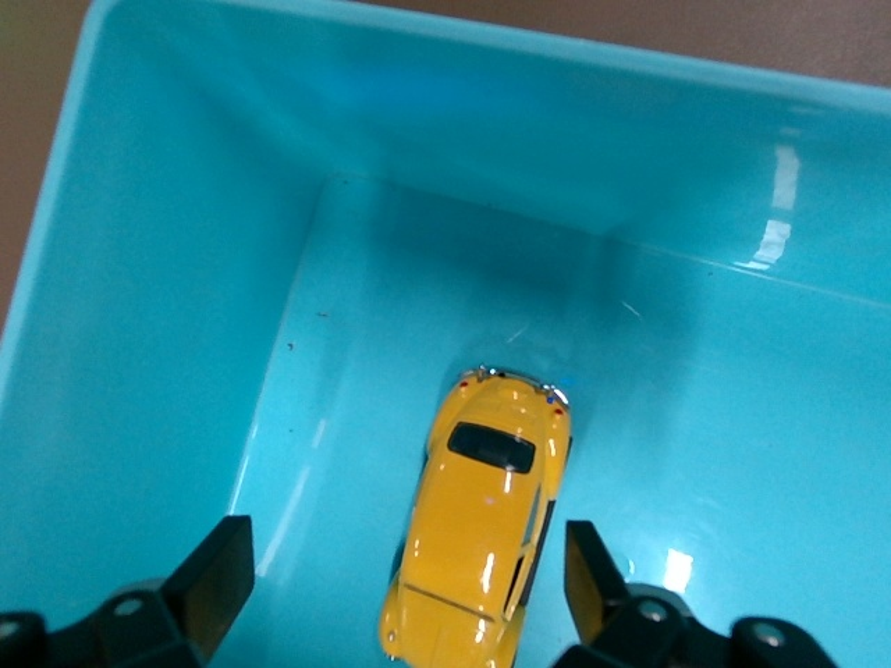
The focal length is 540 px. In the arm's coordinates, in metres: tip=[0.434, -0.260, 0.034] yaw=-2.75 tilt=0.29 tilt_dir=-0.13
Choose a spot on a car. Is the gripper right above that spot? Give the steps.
Car: at (481, 543)
Spot straight below the gripper: (419, 526)
Gap right in the picture ≈ 0.019 m
Gap up in the picture ≈ -0.004 m
Picture right, in the arm's axes = (cos(yaw), sin(yaw)) = (cos(-2.75), sin(-2.75)) = (-0.924, -0.382)
Picture up, in the arm's axes = (-sin(yaw), cos(yaw)) = (0.382, -0.924)
Move = gap right × picture right + gap up × picture up = 0.019 × (-0.924, -0.382) + (-0.004) × (0.382, -0.924) = (-0.019, -0.004) m
Target = tip + move = (0.434, -0.260) + (-0.019, -0.004) = (0.415, -0.264) m
Length of the move = √((-0.019)² + (-0.004)²) = 0.019 m
Lined up (within 0.02 m)? 0.019 < 0.02, so yes
